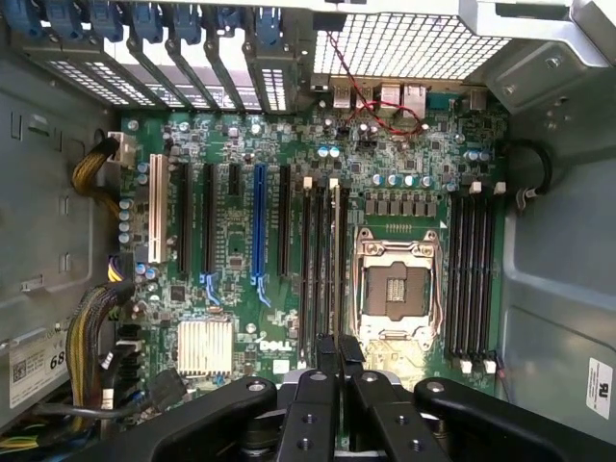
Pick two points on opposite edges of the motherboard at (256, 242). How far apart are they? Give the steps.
Real span ≈ 31.8 cm
Opposite edges: (120, 242), (502, 243)
Span in the image = √((502 − 120)² + (243 − 242)²) = 382 px
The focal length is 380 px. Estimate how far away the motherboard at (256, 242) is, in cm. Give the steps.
Distance = focal length × real span ÷ span in the image = 380 × 31.8 ÷ 382 = 31.6 cm
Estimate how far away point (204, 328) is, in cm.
31.2
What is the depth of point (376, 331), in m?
0.320
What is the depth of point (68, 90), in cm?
25.0
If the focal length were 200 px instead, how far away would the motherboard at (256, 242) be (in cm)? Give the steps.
Distance = focal length × real span ÷ span in the image = 200 × 31.8 ÷ 382 = 16.6 cm
